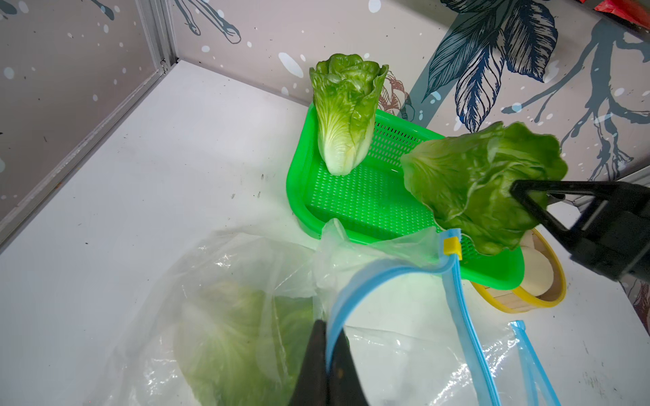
> what is distance of the yellow-rimmed round dish to the camera
Answer in mm.
369
